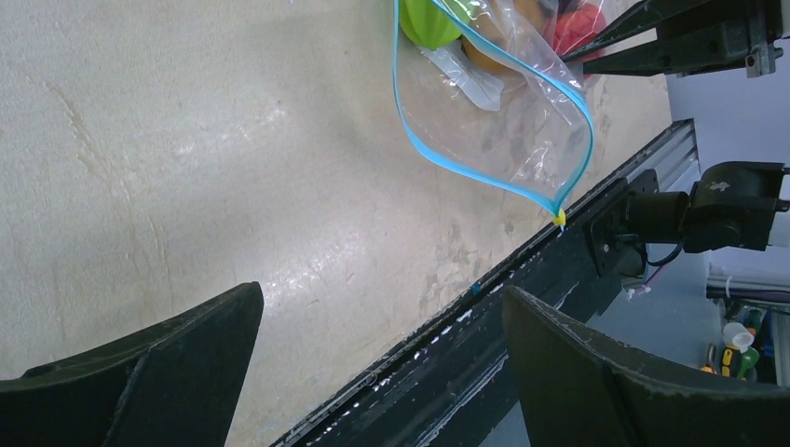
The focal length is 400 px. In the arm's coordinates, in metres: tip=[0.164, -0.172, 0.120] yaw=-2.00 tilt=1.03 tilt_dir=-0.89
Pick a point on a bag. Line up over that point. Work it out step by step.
Bag: pixel (492, 107)
Where the gripper would land: (272, 271)
Gap right in the picture ~ 0.196 m
Gap up in the picture ~ 0.138 m
Picture right, in the arm's axes = (cos(yaw), sin(yaw)) = (cos(-2.00), sin(-2.00)) = (-0.416, -0.909)
Picture up, in the arm's axes = (-sin(yaw), cos(yaw)) = (0.909, -0.416)
Move = gap right * picture right + gap up * picture up = 0.196 * (-0.416, -0.909) + 0.138 * (0.909, -0.416) = (0.044, -0.236) m
Target = tip + move = (0.164, -0.172) + (0.044, -0.236) = (0.208, -0.408) m
Length of the move = sqrt(0.044**2 + (-0.236)**2) = 0.240 m
Lined up to begin with (within 0.02 m)? 0.240 >= 0.02, so no
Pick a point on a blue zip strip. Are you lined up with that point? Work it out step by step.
Blue zip strip: pixel (478, 41)
Where the gripper would land: (272, 271)
Gap right in the picture ~ 0.115 m
Gap up in the picture ~ 0.152 m
Picture right, in the arm's axes = (cos(yaw), sin(yaw)) = (cos(-2.00), sin(-2.00)) = (-0.416, -0.909)
Picture up, in the arm's axes = (-sin(yaw), cos(yaw)) = (0.909, -0.416)
Move = gap right * picture right + gap up * picture up = 0.115 * (-0.416, -0.909) + 0.152 * (0.909, -0.416) = (0.090, -0.168) m
Target = tip + move = (0.164, -0.172) + (0.090, -0.168) = (0.254, -0.340) m
Length of the move = sqrt(0.090**2 + (-0.168)**2) = 0.191 m
Lined up (within 0.02 m)? 0.191 >= 0.02, so no
